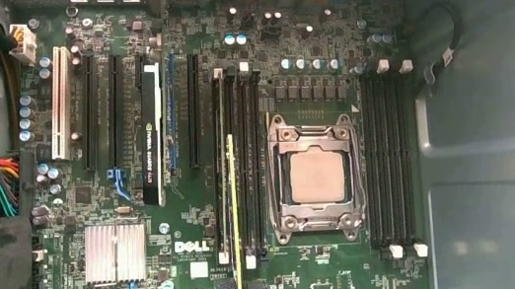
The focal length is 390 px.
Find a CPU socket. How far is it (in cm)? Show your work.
Location: (317, 187)
Endpoints: (312, 126), (318, 231)
Size in pixels = sqrt((318 - 312)^2 + (231 - 126)^2) = 105 px
Real size: about 8.3 cm
Distance = focal length * real size / size in pixels = 390 * 8.3 / 105 = 30.8 cm
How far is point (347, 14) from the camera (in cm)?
33.3
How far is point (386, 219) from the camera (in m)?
0.314
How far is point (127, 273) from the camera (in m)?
0.290
